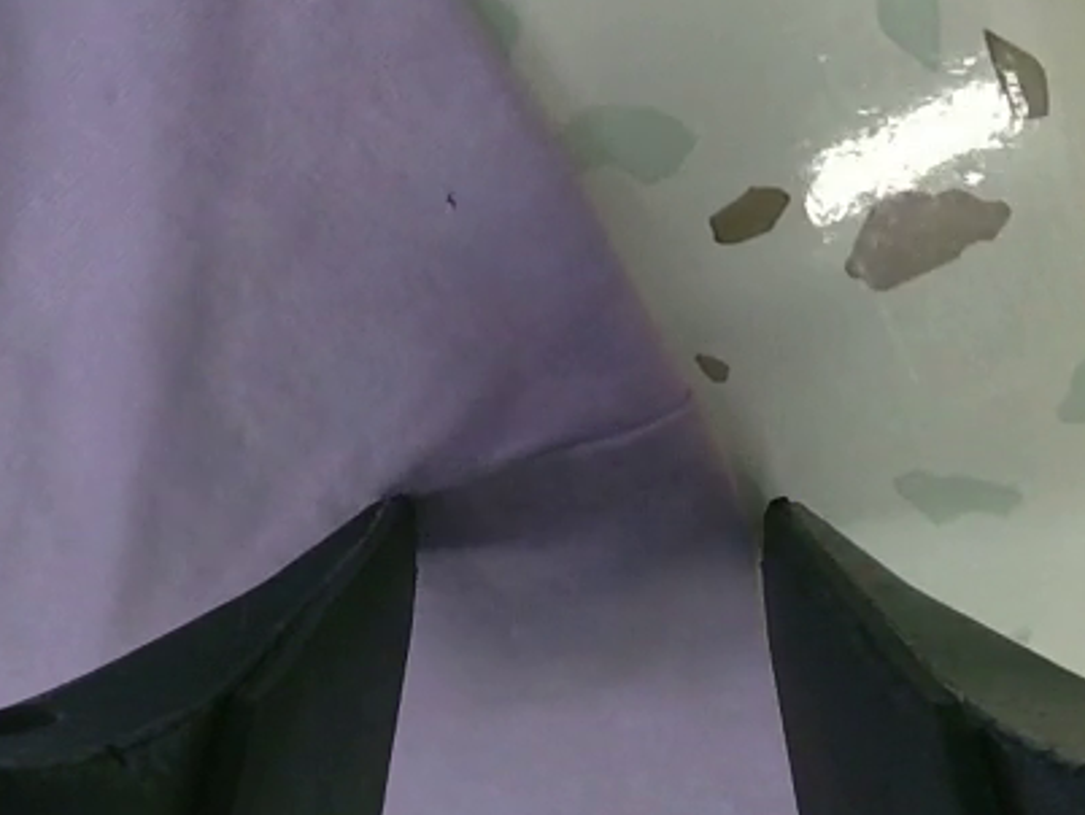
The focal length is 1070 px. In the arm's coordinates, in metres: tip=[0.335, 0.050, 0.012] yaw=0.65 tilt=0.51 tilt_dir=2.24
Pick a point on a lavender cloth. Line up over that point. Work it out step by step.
Lavender cloth: at (152, 238)
Going straight down, the gripper lands at: (587, 517)
Offset right in the image ≈ -0.055 m
Offset up in the image ≈ 0.042 m
Image right, in the arm's axes = (cos(yaw), sin(yaw)) = (cos(0.65), sin(0.65)) = (0.796, 0.605)
Image up, in the arm's axes = (-sin(yaw), cos(yaw)) = (-0.605, 0.796)
Move = offset right · image right + offset up · image up = -0.055 · (0.796, 0.605) + 0.042 · (-0.605, 0.796) = (-0.069, 0.000) m
Goal = tip + move = (0.335, 0.050) + (-0.069, 0.000) = (0.266, 0.050) m
Distance to move = √((-0.069)² + 0.000²) = 0.069 m
Lined up to begin with (within 0.02 m)? 0.069 ≥ 0.02, so no
